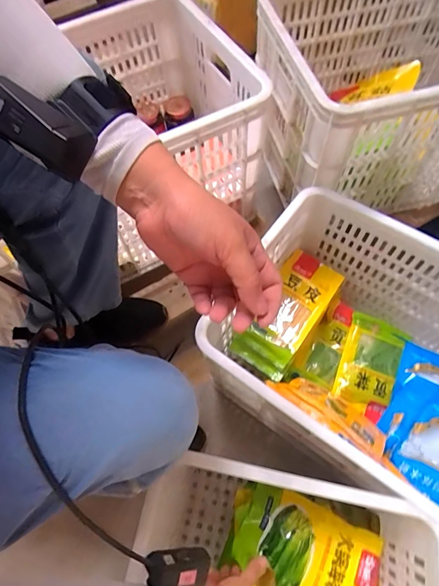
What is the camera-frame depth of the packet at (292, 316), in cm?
69.2
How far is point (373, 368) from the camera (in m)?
0.718
